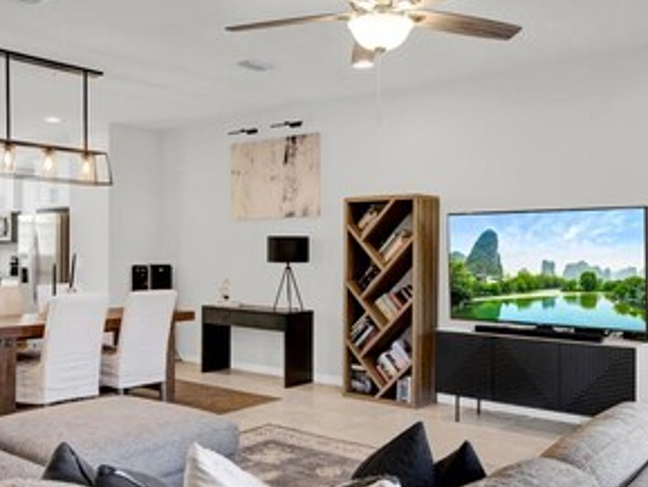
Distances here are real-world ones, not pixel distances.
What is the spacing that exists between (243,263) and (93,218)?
5.89ft

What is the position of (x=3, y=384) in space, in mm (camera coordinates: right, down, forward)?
(-2030, 894, 4656)

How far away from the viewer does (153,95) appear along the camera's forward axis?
20.9 ft

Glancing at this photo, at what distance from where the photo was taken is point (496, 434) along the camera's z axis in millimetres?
5011

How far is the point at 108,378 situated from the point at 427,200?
2757 millimetres

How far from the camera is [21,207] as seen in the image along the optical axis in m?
9.54

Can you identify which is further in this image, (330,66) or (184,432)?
(330,66)

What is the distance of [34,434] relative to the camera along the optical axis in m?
2.98

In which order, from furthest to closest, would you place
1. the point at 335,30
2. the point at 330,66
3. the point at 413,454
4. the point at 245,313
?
the point at 245,313 > the point at 330,66 > the point at 335,30 > the point at 413,454

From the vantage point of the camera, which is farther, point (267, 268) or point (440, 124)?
point (267, 268)

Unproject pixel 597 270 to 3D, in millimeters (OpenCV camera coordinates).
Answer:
(1820, 181, 5034)

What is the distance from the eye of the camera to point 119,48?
16.1ft

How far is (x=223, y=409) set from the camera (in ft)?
18.5

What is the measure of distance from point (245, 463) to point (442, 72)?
3.21 meters

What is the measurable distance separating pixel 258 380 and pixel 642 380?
341cm

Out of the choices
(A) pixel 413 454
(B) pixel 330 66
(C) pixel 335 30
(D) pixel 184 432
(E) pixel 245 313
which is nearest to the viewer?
(A) pixel 413 454

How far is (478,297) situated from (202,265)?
3.25m

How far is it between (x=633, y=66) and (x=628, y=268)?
135 cm

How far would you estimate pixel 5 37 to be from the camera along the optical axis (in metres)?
4.59

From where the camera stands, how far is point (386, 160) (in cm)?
634

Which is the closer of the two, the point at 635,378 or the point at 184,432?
the point at 184,432

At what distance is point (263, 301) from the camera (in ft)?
23.7

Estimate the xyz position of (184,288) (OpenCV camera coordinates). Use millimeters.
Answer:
(-1494, 482, 7955)
